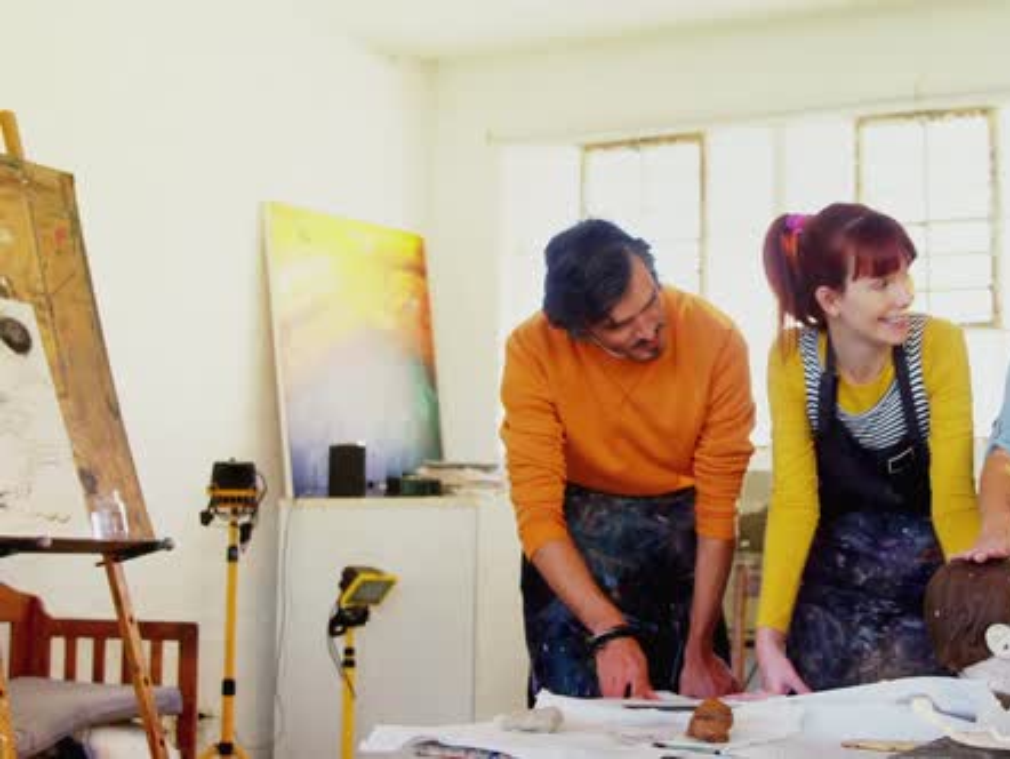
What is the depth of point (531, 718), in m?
1.48
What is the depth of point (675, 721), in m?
1.53
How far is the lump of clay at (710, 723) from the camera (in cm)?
141.5
